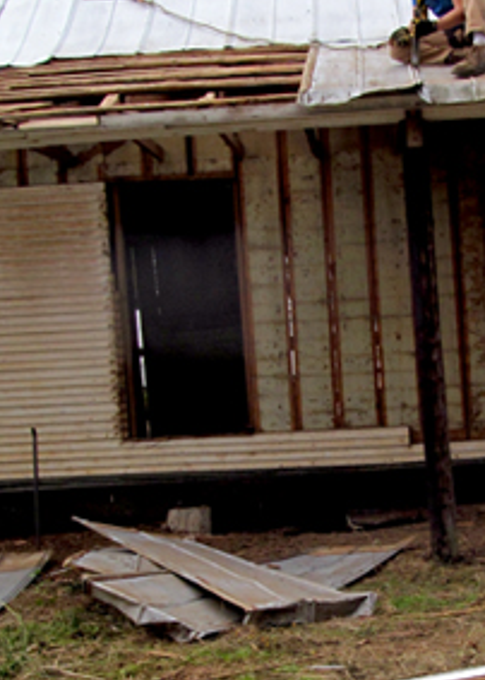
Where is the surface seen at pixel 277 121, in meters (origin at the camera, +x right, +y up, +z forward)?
(0.25, 1.43, 7.17)

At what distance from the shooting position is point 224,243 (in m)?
10.1

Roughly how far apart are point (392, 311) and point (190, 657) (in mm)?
4829

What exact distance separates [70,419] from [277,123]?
3.92 metres

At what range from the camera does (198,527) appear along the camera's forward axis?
918 centimetres

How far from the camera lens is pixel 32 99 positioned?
8074mm

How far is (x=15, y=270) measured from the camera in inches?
400

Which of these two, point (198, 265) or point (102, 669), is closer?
point (102, 669)

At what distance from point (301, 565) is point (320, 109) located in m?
3.19

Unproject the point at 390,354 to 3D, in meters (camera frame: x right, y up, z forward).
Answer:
(1.36, -0.13, 9.51)

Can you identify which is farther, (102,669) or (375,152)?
(375,152)

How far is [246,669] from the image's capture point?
17.0ft

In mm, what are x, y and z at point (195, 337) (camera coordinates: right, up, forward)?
(-442, 6, 10153)

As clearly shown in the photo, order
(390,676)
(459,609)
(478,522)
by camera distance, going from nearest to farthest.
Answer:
(390,676)
(459,609)
(478,522)

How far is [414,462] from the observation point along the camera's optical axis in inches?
363

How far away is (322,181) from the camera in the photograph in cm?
984

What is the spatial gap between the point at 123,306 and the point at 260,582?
403 cm

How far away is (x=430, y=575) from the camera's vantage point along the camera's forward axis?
6943mm

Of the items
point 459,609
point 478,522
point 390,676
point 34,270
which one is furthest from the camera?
point 34,270

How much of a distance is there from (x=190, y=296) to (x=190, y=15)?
2.54 metres

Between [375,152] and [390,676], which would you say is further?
[375,152]

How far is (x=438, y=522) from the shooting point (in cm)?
724

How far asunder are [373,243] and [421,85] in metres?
3.08
